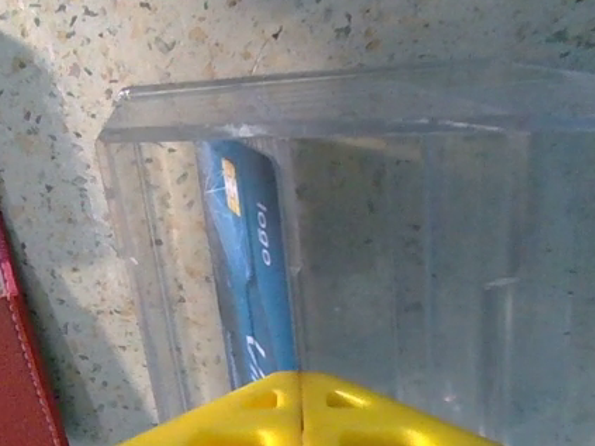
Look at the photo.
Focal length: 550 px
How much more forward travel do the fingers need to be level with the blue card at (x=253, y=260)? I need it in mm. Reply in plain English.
The approach-axis offset between the TCP and the blue card at (x=253, y=260) is 32 mm.
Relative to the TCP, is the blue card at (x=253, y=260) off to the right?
no
